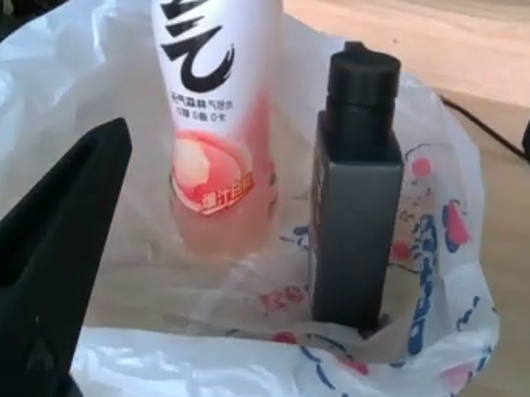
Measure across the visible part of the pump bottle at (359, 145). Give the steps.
Actual span ≈ 14.3 cm
Endpoints: (346, 325), (367, 48)
Apparent span = √((367 − 346)² + (325 − 48)²) = 278 px
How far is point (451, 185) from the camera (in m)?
0.27
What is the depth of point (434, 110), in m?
0.28
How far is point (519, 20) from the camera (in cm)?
50.3
